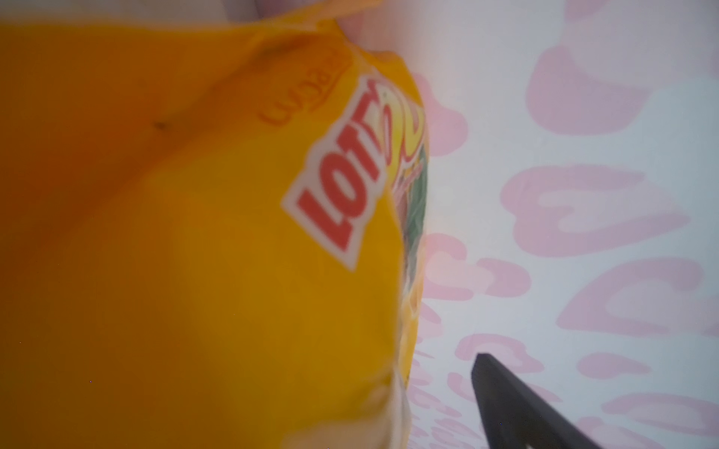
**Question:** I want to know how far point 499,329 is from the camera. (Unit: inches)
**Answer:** It's 7.2 inches away.

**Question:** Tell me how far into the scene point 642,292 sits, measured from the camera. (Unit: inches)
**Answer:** It's about 4.9 inches away.

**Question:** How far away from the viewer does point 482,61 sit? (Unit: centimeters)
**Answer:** It's about 9.0 centimeters away.

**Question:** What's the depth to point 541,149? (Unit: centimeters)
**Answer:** Maybe 10.1 centimeters.

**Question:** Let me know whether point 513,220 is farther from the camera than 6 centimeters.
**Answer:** Yes.

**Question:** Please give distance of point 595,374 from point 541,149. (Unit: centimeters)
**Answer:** Close to 17.6 centimeters.

